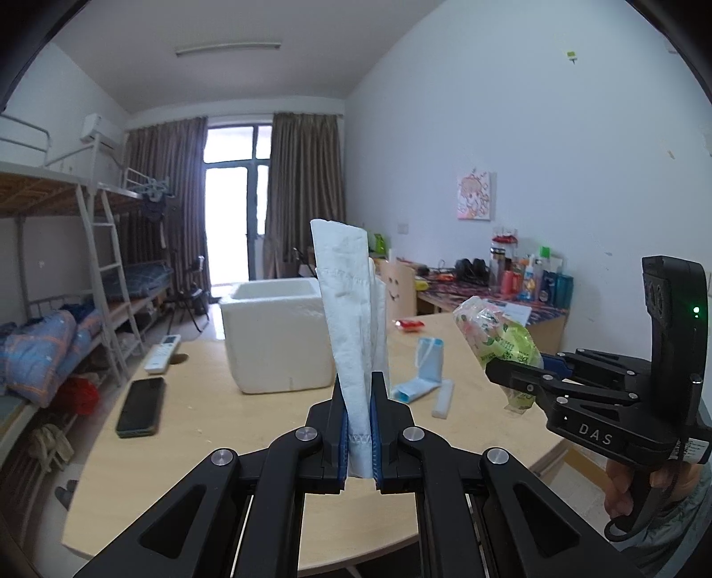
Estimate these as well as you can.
In camera coordinates, point column 379, row 191 has a depth of 2.70 m.
Point column 237, row 199 appears at a camera distance of 3.37 m.
Measured from the camera, point column 235, row 166 is 3.21 m away.
For point column 156, row 190 versus point column 248, row 209, closer to the camera is point column 156, row 190.
Checking point column 180, row 299 against point column 147, row 387, the one with less depth is point column 147, row 387.
The straight-line distance between point column 248, row 209 and point column 379, row 191 is 1.93 m.
